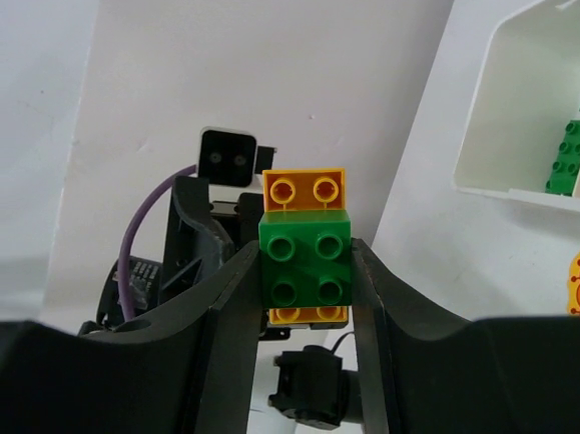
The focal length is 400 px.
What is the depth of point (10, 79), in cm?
67.3
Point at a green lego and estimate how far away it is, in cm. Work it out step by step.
Pixel: (306, 259)
Edges: (304, 211), (306, 306)
Size in the image = √((306 - 304)² + (306 - 211)²) = 95 px
Real size ≈ 3.3 cm
Distance = focal length × real size / size in the image = 400 × 3.3 / 95 = 13.9 cm
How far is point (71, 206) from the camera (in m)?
0.69
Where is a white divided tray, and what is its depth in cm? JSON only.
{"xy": [546, 53], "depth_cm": 31.8}
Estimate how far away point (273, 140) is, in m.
0.72
